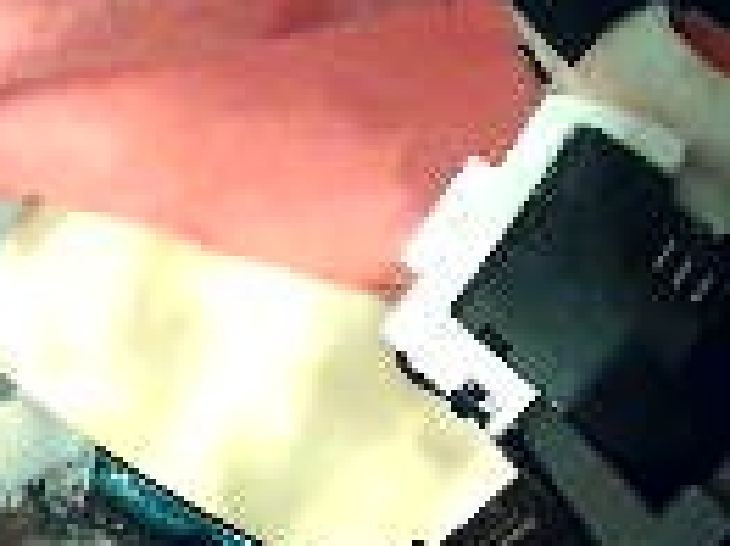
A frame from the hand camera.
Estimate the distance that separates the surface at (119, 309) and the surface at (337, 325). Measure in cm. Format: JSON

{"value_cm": 18.8}

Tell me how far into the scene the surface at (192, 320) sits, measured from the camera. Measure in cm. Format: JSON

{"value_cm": 30.0}

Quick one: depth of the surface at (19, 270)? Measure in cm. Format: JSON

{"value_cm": 32.8}

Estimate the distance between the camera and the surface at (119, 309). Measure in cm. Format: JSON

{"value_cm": 31.1}

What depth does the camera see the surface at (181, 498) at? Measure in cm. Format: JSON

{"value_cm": 37.8}

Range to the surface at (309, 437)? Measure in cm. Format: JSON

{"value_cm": 29.4}

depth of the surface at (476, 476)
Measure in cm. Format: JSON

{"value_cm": 27.6}

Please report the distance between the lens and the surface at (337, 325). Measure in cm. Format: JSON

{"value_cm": 28.2}

